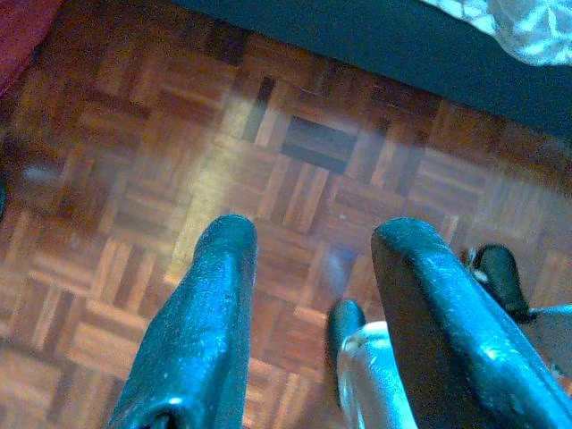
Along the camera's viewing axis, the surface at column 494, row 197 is 665 millimeters out.
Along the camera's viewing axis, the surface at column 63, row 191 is 678 millimeters out.
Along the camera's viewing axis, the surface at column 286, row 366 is 670 millimeters out.
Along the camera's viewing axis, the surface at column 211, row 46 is 669 millimeters out.
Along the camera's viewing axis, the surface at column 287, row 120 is 672 millimeters out.
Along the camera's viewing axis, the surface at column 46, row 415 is 686 millimeters out.
